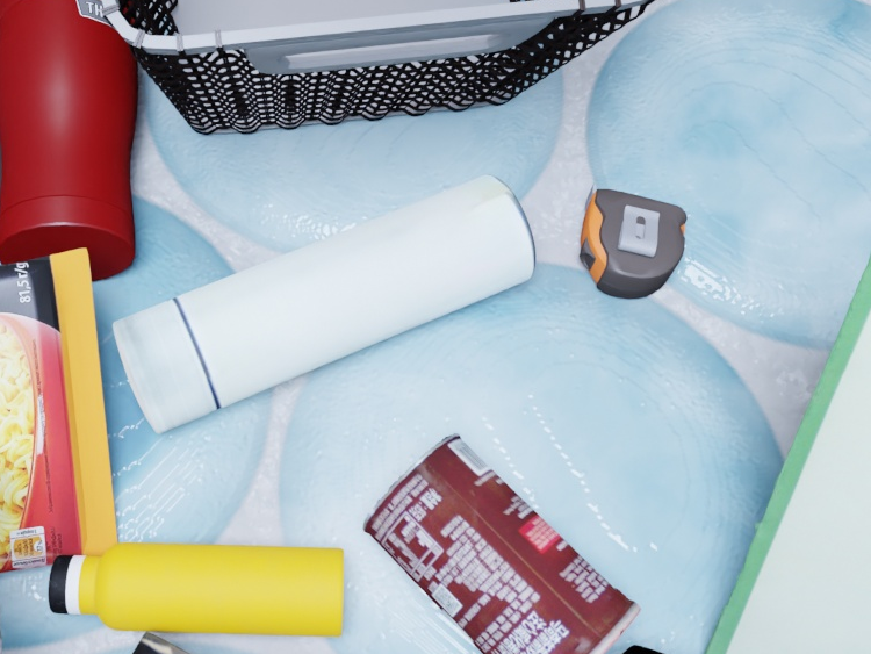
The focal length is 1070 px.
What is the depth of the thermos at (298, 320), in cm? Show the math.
Edges: (128, 381), (526, 222)
Actual size parallel to the image plane ≈ 23.6 cm
Size in pixels = √((526 - 128)² + (381 - 222)²) = 429 px
Depth = focal length · actual size / size in pixels = 1070 · 23.6 / 429 = 58.9 cm
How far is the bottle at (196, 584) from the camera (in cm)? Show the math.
Edges: (49, 584), (343, 591)
Actual size parallel to the image plane ≈ 14.7 cm
Size in pixels = √((343 - 49)² + (591 - 584)²) = 294 px
Depth = focal length · actual size / size in pixels = 1070 · 14.7 / 294 = 53.5 cm
